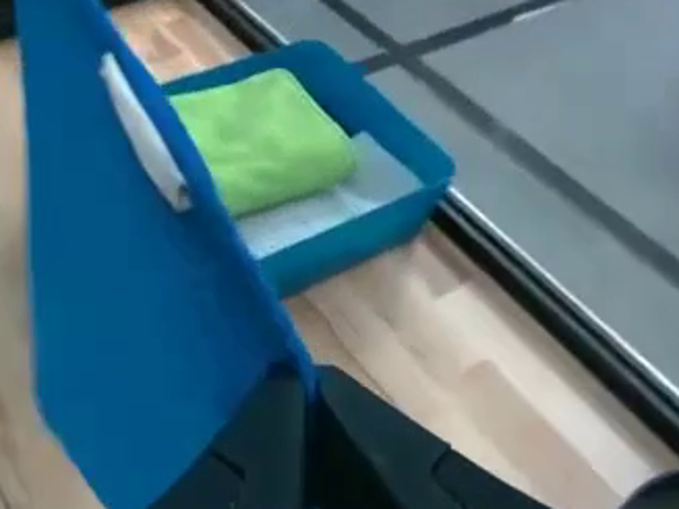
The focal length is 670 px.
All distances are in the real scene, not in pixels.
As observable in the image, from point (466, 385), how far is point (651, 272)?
1424mm

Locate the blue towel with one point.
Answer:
(116,301)

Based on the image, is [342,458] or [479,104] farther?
[479,104]

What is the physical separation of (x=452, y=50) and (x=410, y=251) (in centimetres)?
185.5

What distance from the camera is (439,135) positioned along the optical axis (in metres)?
1.95

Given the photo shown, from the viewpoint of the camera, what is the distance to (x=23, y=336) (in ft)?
1.39

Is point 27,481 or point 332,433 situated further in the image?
point 27,481

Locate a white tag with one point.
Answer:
(143, 133)

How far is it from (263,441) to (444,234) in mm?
475

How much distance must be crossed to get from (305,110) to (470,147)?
1494mm

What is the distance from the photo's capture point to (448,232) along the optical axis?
0.54 m

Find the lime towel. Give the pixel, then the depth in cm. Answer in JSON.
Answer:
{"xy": [266, 133], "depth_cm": 48.6}

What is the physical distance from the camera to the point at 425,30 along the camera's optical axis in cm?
230.3

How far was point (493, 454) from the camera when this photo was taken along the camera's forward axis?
1.397 ft

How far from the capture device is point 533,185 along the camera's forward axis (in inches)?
73.36

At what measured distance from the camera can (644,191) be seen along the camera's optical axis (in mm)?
1910

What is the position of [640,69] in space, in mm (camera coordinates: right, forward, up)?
(953, 2295, 589)

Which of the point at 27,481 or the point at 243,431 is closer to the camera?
the point at 243,431

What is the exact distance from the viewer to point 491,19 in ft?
7.87

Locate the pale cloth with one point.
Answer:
(323, 218)

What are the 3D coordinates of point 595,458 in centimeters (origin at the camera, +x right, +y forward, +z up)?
(15.8, 43.5, -12.7)

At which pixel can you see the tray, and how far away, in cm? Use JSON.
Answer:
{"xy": [396, 145], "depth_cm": 53.2}
